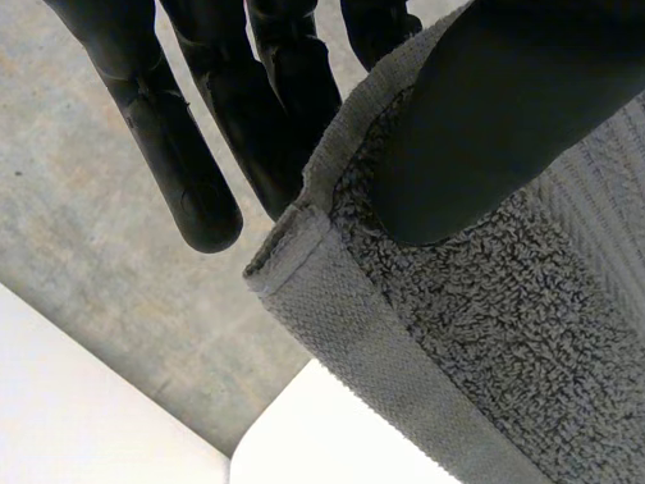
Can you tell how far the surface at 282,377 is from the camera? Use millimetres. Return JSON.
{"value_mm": 763}
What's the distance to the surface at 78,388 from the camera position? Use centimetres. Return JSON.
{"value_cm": 61.7}
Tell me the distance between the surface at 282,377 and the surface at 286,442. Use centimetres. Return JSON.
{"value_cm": 13.6}
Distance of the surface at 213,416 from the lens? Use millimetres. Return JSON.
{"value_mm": 754}
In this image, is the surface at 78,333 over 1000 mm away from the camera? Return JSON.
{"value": false}
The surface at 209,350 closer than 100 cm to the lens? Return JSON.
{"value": true}
